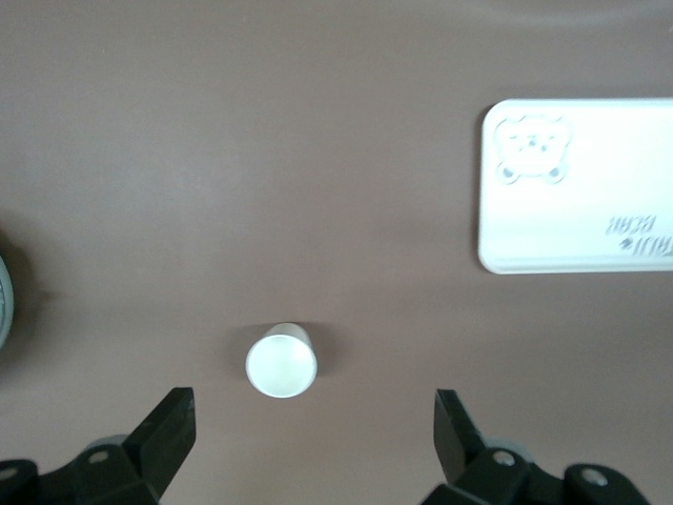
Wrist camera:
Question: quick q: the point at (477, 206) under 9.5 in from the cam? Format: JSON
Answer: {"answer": false}

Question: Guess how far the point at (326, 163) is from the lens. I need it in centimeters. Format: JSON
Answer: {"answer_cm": 52.2}

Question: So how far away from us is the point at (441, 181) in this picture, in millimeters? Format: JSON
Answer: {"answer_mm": 530}

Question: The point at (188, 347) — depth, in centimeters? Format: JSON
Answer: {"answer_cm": 54.8}

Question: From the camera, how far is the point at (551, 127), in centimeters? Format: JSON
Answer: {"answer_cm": 52.4}

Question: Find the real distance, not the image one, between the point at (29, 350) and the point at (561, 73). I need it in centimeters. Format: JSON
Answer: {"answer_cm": 78.7}

